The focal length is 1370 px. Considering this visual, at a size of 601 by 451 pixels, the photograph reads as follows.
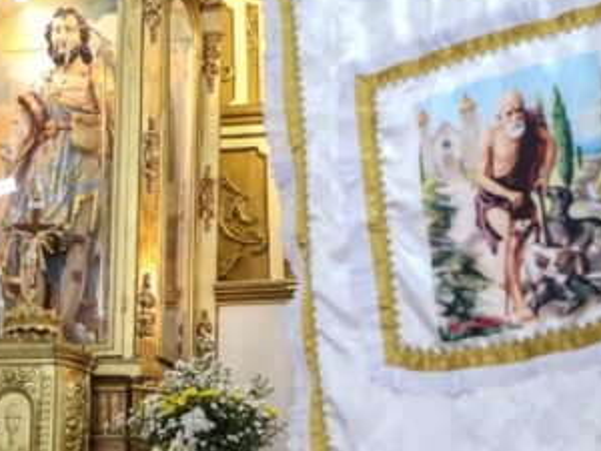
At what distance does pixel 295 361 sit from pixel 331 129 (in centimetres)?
57

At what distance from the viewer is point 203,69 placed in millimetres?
7393

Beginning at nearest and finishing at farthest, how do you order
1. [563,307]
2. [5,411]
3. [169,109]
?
[563,307]
[5,411]
[169,109]

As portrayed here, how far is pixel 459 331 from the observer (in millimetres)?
3097

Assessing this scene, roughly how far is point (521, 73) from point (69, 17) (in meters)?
4.42

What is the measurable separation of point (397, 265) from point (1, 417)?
318 cm

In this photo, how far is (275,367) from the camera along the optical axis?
24.0 feet

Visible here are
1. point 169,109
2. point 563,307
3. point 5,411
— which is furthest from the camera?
point 169,109

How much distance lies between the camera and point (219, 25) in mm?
7545

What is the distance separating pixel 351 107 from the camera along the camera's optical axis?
3.36 metres

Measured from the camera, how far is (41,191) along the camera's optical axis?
6.90 m

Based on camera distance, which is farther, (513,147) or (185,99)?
(185,99)

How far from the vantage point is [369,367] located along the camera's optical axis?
10.5 ft

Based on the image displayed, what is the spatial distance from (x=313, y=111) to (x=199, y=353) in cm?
373

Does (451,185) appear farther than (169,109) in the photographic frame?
No

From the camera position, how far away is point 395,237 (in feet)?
10.7

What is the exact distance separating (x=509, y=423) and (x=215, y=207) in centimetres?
446

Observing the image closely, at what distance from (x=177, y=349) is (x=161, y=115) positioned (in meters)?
1.19

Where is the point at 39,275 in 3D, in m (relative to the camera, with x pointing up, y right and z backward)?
(-0.25, -1.28, -6.67)

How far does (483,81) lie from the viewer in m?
3.18

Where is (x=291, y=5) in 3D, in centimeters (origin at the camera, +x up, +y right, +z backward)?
(56, -2, -352)

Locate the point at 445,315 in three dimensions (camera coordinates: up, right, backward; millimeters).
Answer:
(-202, 322, -3130)

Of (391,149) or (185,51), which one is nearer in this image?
(391,149)
